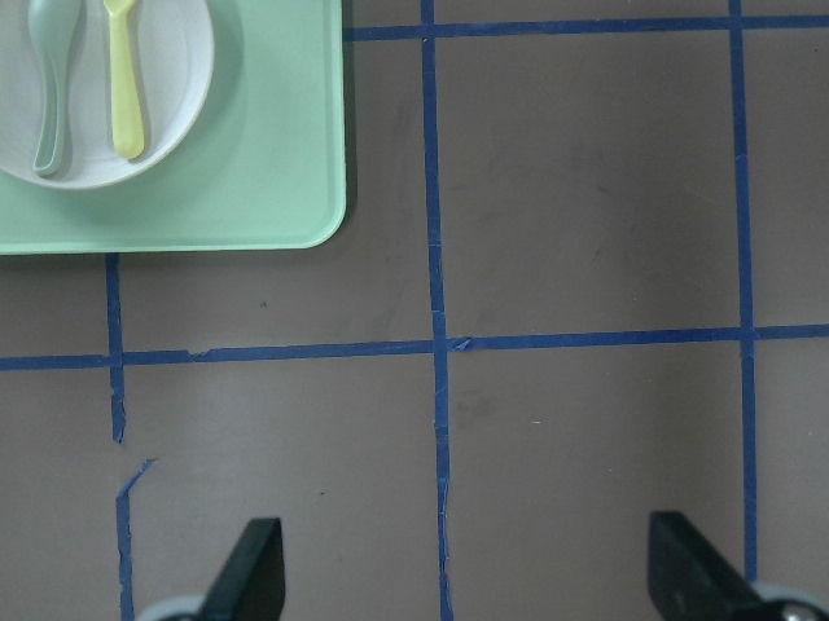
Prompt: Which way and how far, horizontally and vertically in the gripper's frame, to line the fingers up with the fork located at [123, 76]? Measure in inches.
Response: It's 9.0 inches to the left and 7.9 inches up in the gripper's frame.

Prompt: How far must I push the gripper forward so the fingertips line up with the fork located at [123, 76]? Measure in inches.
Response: Around 11.7 inches to go.

